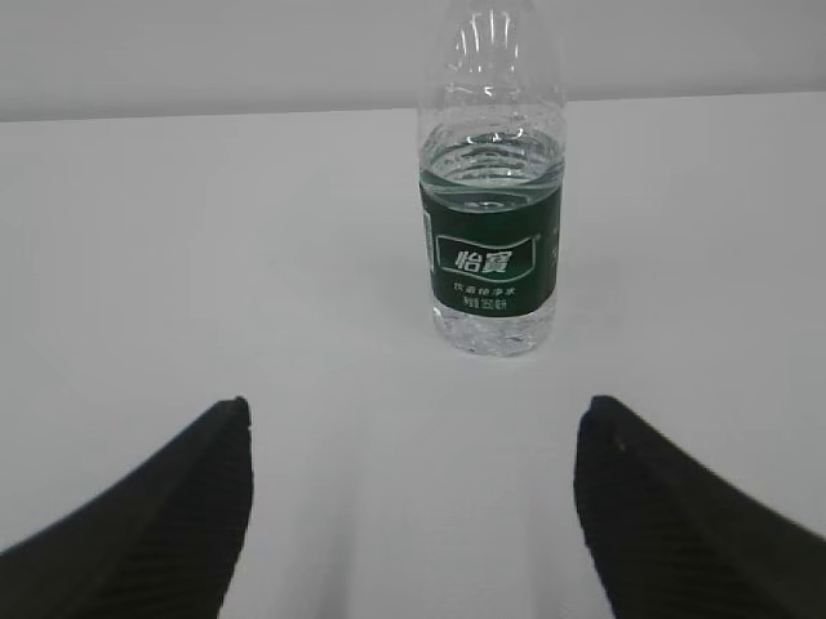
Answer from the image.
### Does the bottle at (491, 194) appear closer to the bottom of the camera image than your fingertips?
no

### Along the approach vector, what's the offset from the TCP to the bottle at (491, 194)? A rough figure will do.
14 centimeters

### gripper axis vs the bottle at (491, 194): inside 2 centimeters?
no

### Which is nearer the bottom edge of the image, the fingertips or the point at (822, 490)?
the point at (822, 490)

